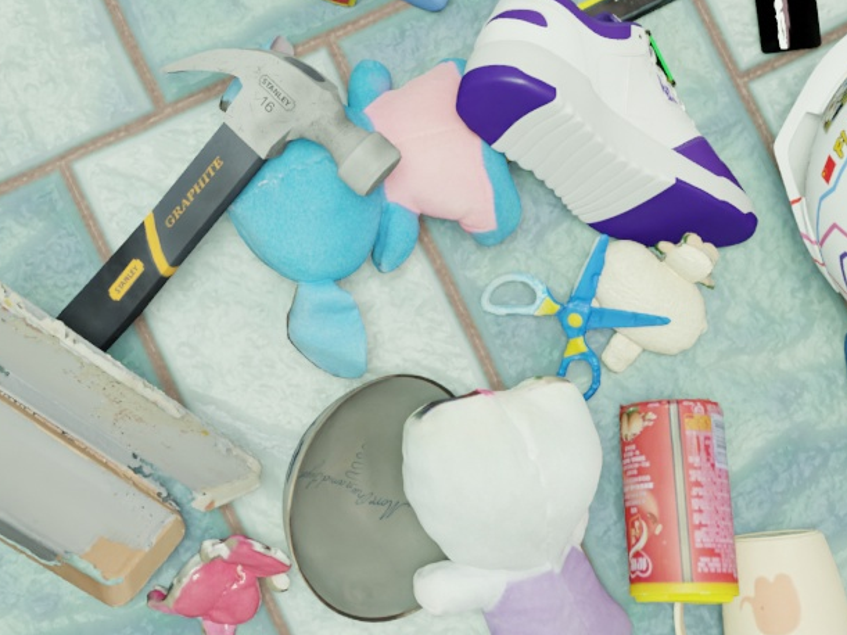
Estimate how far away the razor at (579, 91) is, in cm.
86.2
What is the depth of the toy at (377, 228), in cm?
80.8
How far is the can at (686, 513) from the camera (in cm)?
80.6
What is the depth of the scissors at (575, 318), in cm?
83.3
